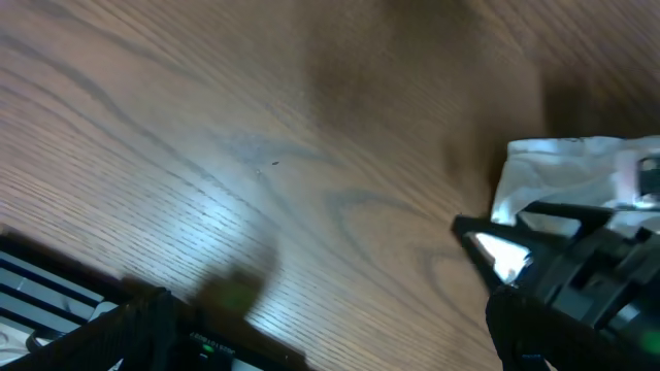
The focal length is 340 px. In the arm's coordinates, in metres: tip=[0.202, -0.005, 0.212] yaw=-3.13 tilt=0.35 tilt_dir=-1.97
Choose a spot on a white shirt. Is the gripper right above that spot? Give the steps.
White shirt: pixel (562, 176)
Spot straight below the gripper: (296, 188)
Gap right in the image ≈ 0.241 m
Gap up in the image ≈ 0.015 m
Image right, in the arm's axes = (cos(yaw), sin(yaw)) = (cos(-3.13), sin(-3.13)) = (-1.000, -0.012)
Image up, in the arm's axes = (-sin(yaw), cos(yaw)) = (0.012, -1.000)
Move = gap right * image right + gap up * image up = 0.241 * (-1.000, -0.012) + 0.015 * (0.012, -1.000) = (-0.241, -0.018) m
New position = tip + move = (0.202, -0.005) + (-0.241, -0.018) = (-0.039, -0.023) m
Distance to move = sqrt((-0.241)^2 + (-0.018)^2) = 0.242 m
Lined up (within 0.02 m)? 0.242 >= 0.02, so no
